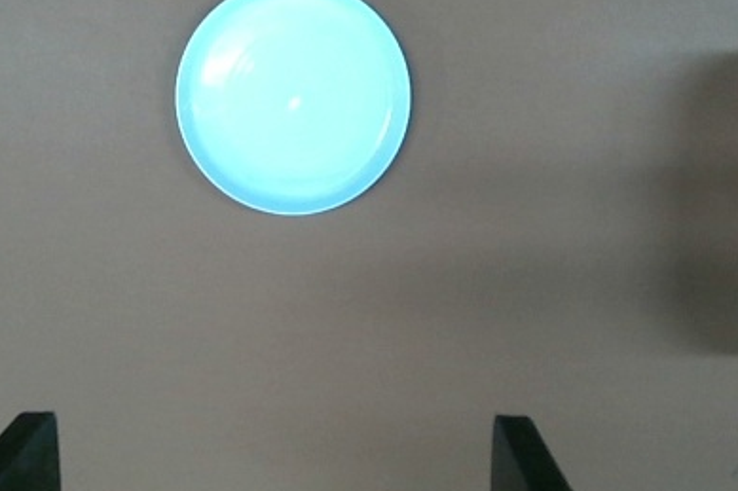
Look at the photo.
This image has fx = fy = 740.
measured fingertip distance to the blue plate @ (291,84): 17.6 in
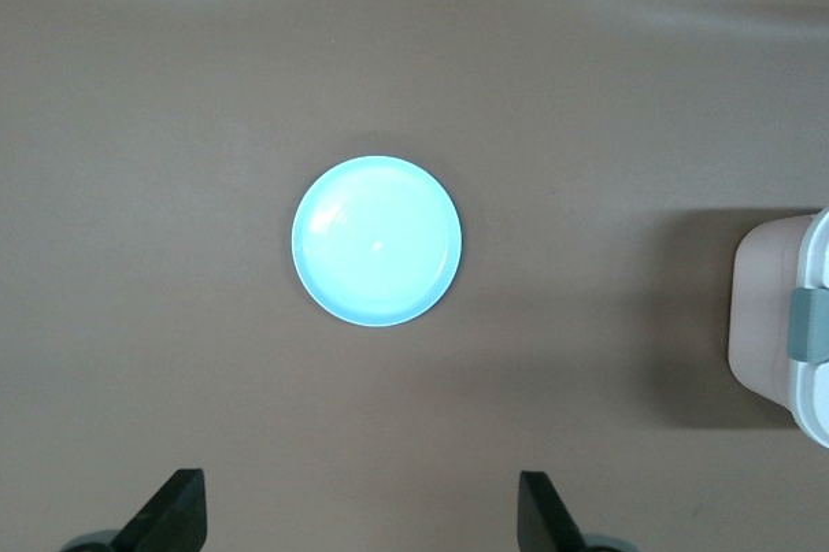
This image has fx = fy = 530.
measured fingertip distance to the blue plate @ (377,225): 17.7 in
